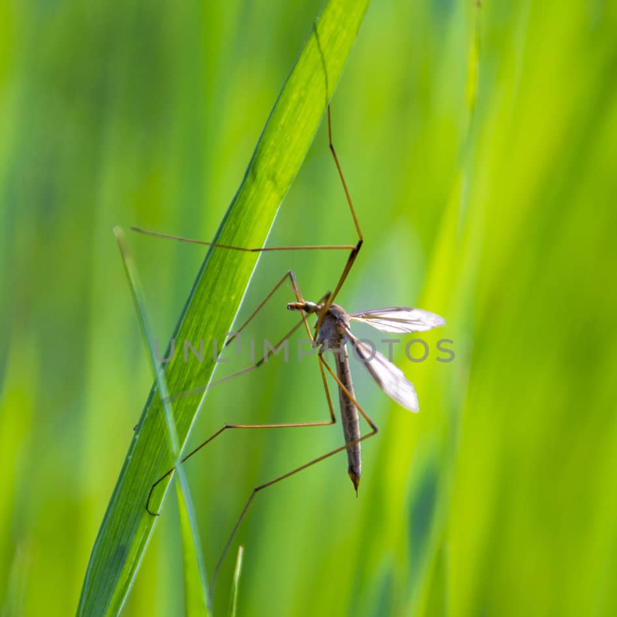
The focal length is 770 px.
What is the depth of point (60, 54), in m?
0.094
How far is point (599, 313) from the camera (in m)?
0.088
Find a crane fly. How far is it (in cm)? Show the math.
Location: (322, 340)
Opposite edges: (214, 582), (331, 111)
Span in the image = sqrt((331 - 214)^2 + (582 - 111)^2) = 485 px
Physical span: about 5.2 cm
Distance from the camera = focal length * physical span / span in the image = 770 * 5.2 / 485 = 8.3 cm
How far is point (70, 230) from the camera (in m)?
0.091
